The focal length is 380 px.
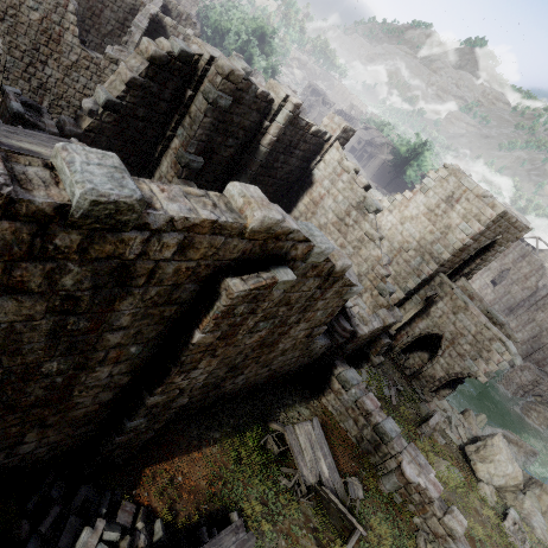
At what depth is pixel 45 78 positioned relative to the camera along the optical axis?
63.5 ft

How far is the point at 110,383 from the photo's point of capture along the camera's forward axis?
21.1 ft

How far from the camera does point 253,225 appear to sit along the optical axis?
508 cm

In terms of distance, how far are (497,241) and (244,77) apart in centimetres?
1735

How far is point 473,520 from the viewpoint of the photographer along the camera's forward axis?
50.9 ft

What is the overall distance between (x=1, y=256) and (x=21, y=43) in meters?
21.3

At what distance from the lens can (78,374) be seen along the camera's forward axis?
5539mm

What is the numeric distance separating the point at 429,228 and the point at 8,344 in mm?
22172

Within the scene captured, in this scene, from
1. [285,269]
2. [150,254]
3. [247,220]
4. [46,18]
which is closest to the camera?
[150,254]

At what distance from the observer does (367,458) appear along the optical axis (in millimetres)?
14398

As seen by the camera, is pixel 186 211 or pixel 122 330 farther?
pixel 122 330

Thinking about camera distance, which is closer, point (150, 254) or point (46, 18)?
point (150, 254)

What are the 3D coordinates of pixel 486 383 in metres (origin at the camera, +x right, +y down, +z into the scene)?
(20.78, 10.87, 38.52)

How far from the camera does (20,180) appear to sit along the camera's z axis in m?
3.06

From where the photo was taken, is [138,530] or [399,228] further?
[399,228]

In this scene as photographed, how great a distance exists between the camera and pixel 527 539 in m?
16.2

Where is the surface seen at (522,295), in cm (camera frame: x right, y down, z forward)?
(2936, 272, 4722)

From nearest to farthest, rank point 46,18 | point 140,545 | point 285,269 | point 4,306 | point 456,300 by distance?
point 4,306
point 285,269
point 140,545
point 46,18
point 456,300

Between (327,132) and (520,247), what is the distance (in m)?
41.7

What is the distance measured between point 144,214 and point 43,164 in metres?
0.99

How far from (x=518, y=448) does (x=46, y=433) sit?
31.7 meters

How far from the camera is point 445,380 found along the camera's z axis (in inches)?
875

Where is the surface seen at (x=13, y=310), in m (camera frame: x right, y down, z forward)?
(-2.73, 0.38, 3.78)
